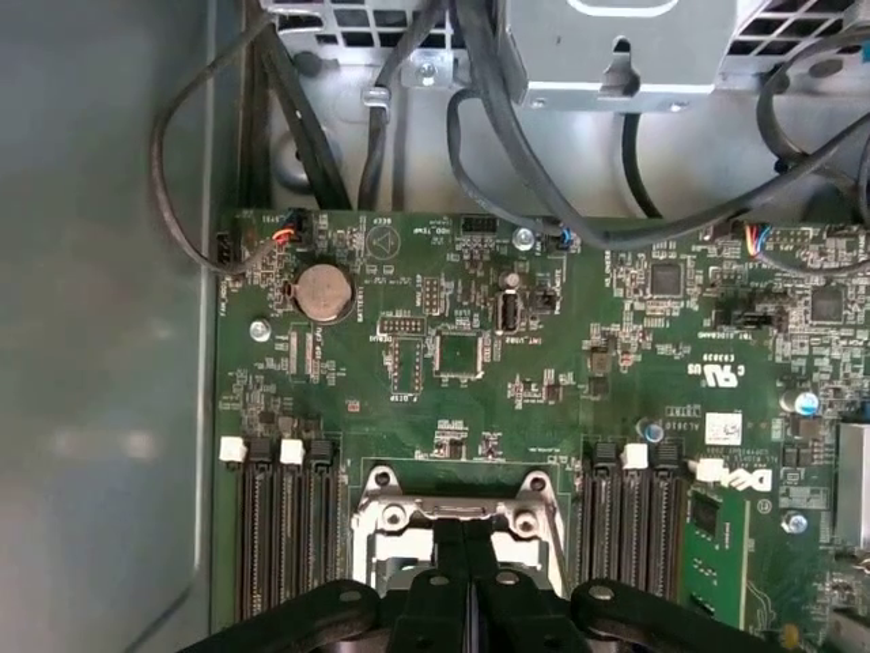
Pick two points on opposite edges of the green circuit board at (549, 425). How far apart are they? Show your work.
Real size ≈ 22.5 cm
Opposite edges: (215, 418), (836, 432)
Apparent size = sqrt((836 - 215)^2 + (432 - 418)^2) = 621 px
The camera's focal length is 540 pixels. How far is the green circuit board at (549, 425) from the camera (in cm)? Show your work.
Distance = focal length * real size / apparent size = 540 * 22.5 / 621 = 19.6 cm
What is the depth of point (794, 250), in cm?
19.2
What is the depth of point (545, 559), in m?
0.191
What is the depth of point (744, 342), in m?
0.193
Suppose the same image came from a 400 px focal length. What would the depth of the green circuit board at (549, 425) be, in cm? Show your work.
Distance = focal length * real size / apparent size = 400 * 22.5 / 621 = 14.5 cm
